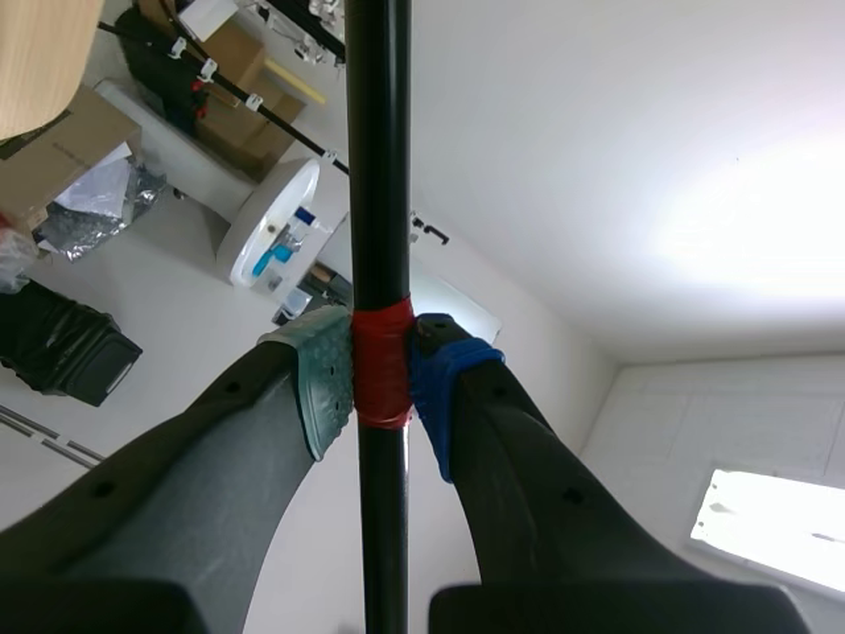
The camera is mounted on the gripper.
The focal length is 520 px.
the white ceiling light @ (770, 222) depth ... 146.8 centimetres
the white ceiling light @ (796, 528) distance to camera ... 150.5 centimetres
